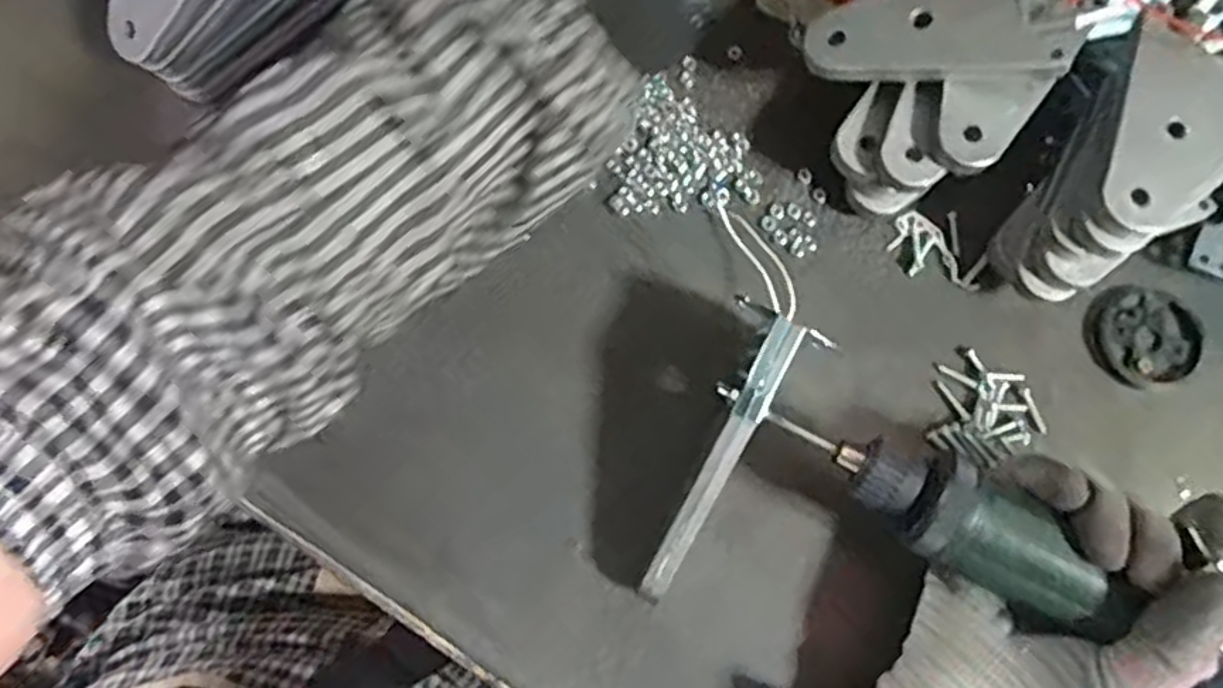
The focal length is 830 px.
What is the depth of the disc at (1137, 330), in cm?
40.1
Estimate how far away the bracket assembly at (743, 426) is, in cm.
33.7
